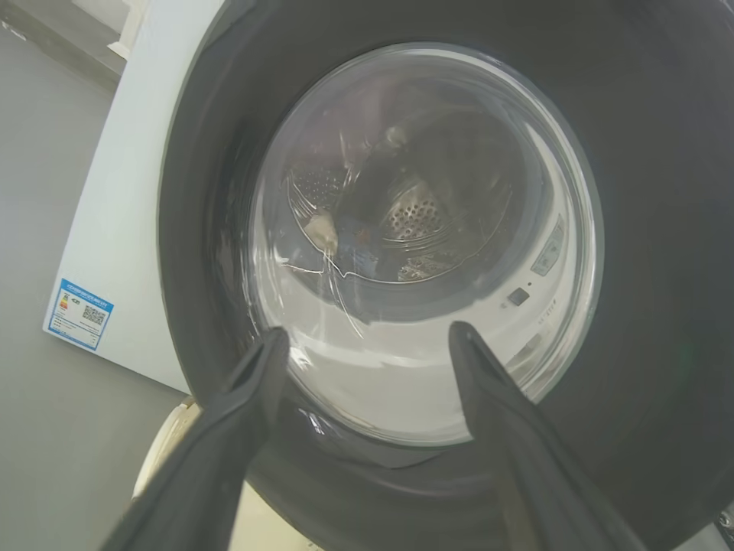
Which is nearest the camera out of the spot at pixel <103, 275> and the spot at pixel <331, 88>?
Going with the spot at pixel <331, 88>.
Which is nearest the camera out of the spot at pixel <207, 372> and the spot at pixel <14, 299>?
Going with the spot at pixel <207, 372>.
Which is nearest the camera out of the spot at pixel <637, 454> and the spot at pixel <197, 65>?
Going with the spot at pixel <637, 454>.
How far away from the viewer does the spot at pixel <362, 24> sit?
0.302 m, roughly.
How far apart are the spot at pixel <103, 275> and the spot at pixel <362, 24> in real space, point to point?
The distance is about 0.415 m.
